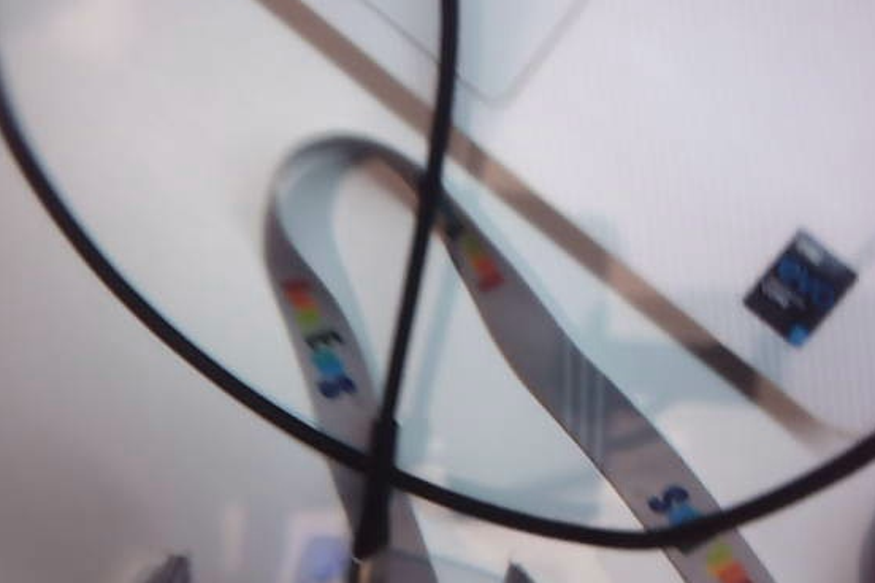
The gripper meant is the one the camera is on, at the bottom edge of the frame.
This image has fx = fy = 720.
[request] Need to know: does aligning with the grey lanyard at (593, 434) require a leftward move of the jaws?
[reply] no
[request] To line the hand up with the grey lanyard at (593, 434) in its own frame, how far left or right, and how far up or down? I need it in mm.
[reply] You'd move 45 millimeters to the right and 22 millimeters down.
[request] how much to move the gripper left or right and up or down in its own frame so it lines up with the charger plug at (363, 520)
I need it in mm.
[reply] To center the charger plug at (363, 520) on the tool axis, the gripper moves 2 millimeters to the left and 36 millimeters down.
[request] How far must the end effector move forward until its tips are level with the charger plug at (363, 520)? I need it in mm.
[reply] Roughly 39 millimeters ahead of the tips.
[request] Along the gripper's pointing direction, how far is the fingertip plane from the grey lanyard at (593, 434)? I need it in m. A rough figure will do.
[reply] About 0.05 meters.
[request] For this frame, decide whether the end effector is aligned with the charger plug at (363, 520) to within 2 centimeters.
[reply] no
